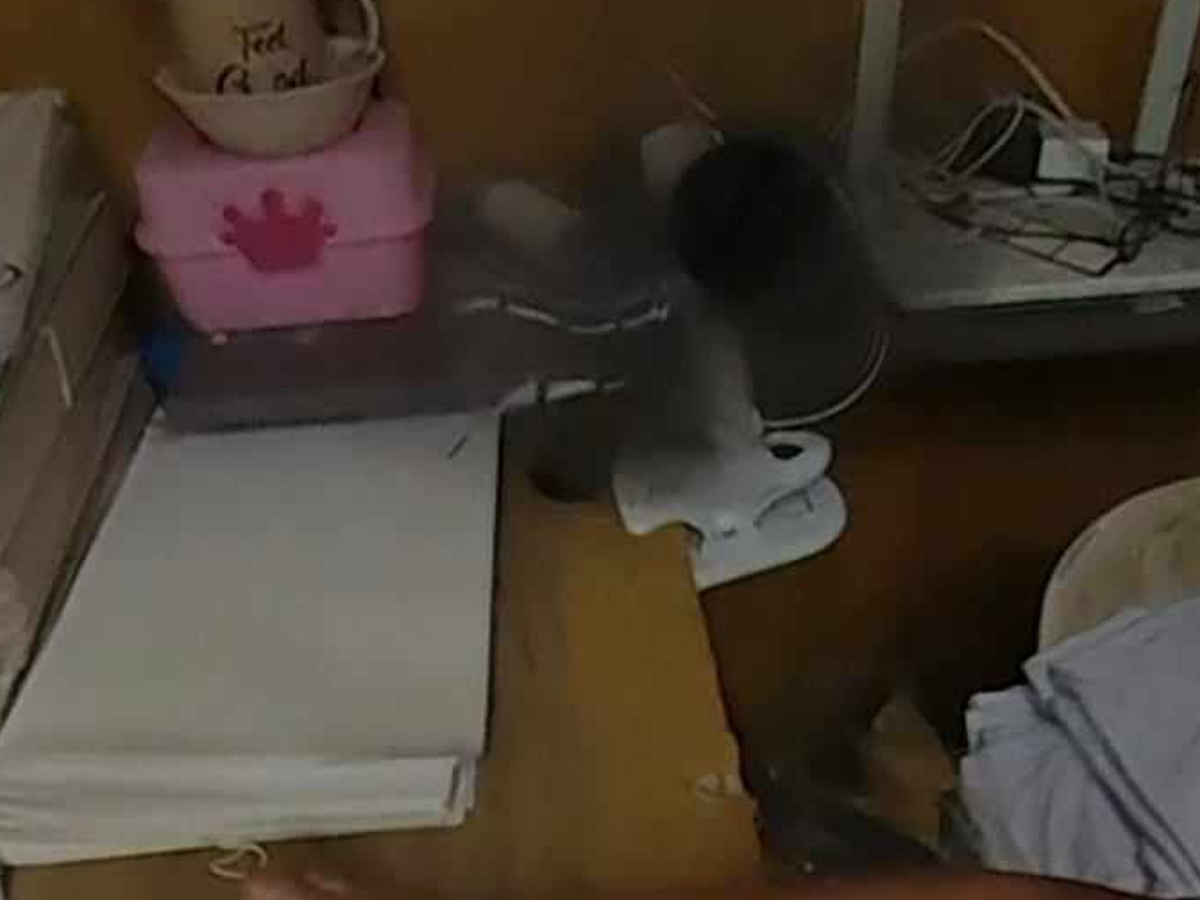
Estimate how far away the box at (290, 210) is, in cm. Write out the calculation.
Opposite edges: (138, 217), (432, 215)
True size ~ 18.5 cm
Apparent size = sqrt((432 - 138)**2 + (217 - 215)**2) = 294 px
Focal length ~ 1330 px
Depth = focal length * true size / apparent size = 1330 * 18.5 / 294 = 83.7 cm
